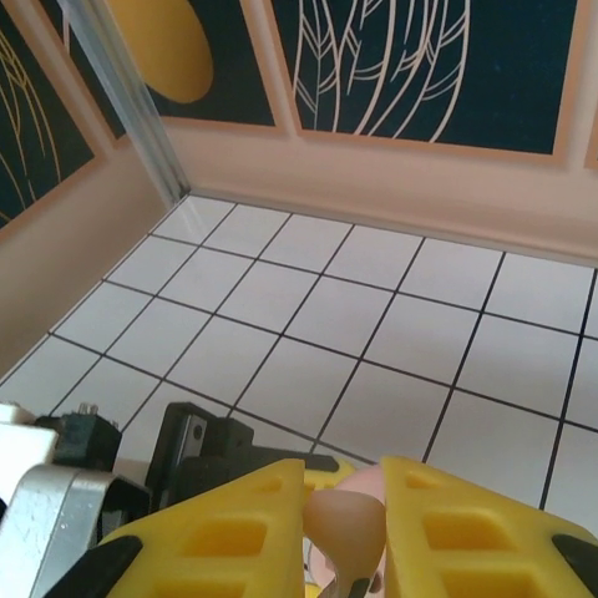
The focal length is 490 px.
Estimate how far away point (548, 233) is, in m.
0.577
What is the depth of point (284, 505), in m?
0.072
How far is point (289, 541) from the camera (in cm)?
6.3
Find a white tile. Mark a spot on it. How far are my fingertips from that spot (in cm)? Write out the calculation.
Where the fingertips would meet: at (344, 485), depth ~ 9.3 cm
White tile: at (517, 364), depth ~ 48.2 cm
Ahead = object depth - fingertip depth = 48.2 - 9.3 = 38.9 cm
Right of the fingertips ~ 17.9 cm
Down from the fingertips ~ 2.5 cm
Straight-line distance = sqrt(ahead**2 + right**2 + down**2) = sqrt(38.9**2 + 17.9**2 + 2.5**2) = 42.9 cm
